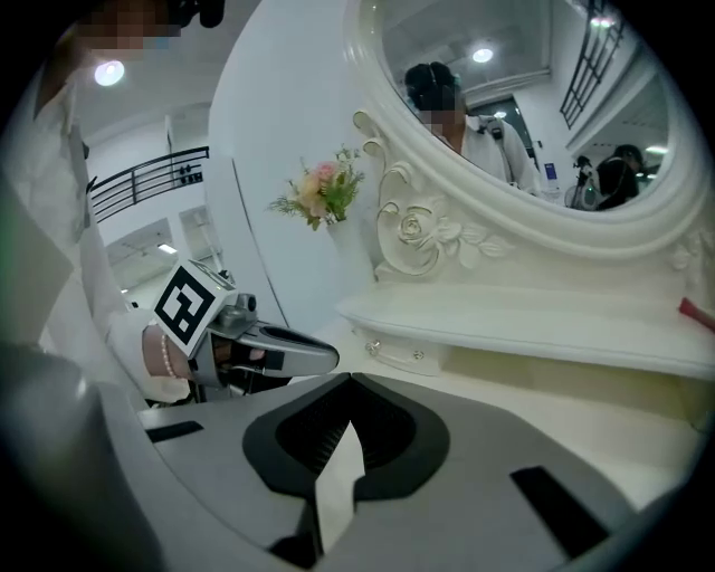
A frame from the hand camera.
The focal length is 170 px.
**Question:** Of the two, the spot at pixel [285, 255] and the spot at pixel [221, 334], which one is farther back?
**Answer:** The spot at pixel [285, 255]

**Question:** Of the two, the spot at pixel [298, 312] and the spot at pixel [256, 374], which one is farther back?
**Answer:** The spot at pixel [298, 312]

**Question:** Tell me the distance from the camera to the spot at pixel [489, 191]. I need it in centimetres. No need to be exact.
**Answer:** About 15 cm

**Question:** The spot at pixel [489, 191] to the spot at pixel [240, 318], how far in centimetres? No need to be exact.
**Answer:** About 31 cm

**Question:** In this picture, how far from the camera is the spot at pixel [240, 318] in centimetres? No need to be exact.
**Answer:** About 15 cm

**Question:** How far into the scene is the spot at pixel [270, 349], counting from the camera in centimetres? No need to be exact.
**Answer:** About 14 cm

**Question:** Could you work out the distance between the spot at pixel [221, 334] and the spot at pixel [256, 374] in centimetres? No need to be exact.
**Answer:** About 6 cm

